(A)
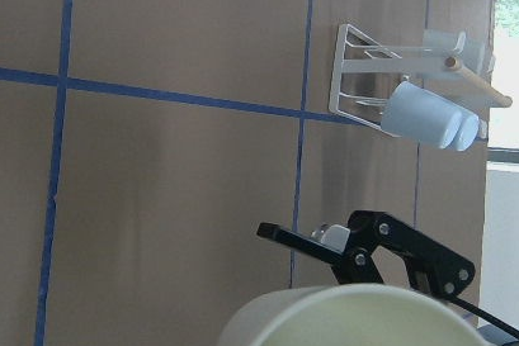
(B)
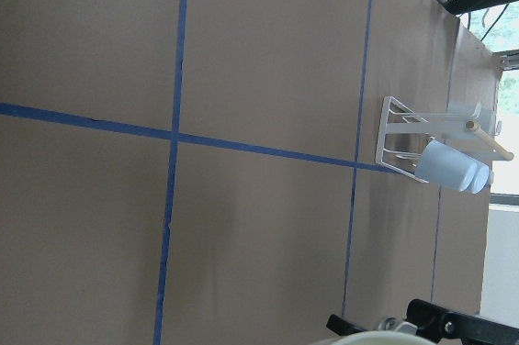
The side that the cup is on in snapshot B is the right.
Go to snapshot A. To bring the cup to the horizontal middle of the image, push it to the left.
